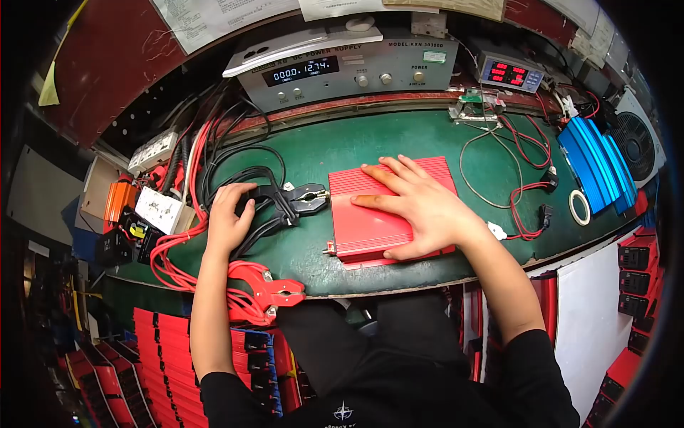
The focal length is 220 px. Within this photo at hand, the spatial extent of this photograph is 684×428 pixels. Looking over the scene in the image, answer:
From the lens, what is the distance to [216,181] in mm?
484

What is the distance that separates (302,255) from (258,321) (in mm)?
146

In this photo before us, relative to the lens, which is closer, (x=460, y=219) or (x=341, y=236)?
(x=460, y=219)

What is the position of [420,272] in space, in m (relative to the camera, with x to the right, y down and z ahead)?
(0.141, 0.094, 0.350)

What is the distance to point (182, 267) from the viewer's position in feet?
1.33

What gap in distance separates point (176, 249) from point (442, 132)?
0.69m

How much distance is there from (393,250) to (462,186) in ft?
0.70

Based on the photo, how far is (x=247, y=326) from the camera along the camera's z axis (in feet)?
2.28

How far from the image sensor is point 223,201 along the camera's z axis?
0.36 m

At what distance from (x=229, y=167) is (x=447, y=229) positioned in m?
0.49

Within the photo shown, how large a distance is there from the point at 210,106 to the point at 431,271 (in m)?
0.71

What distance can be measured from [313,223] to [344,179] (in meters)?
0.11

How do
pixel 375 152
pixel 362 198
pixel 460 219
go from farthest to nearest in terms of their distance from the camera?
pixel 375 152 > pixel 362 198 > pixel 460 219

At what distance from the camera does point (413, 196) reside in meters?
0.28

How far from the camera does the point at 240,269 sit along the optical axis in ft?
1.23

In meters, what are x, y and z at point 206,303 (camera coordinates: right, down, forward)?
(-0.221, 0.144, 0.300)

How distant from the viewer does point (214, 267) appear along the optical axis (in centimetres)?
32.9

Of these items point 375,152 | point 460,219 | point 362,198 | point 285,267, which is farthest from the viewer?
point 375,152

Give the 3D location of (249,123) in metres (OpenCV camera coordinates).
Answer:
(-0.208, -0.220, 0.449)

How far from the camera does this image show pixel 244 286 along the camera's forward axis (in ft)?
1.25

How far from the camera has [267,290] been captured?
0.35 m

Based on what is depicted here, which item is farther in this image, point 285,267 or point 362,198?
point 285,267
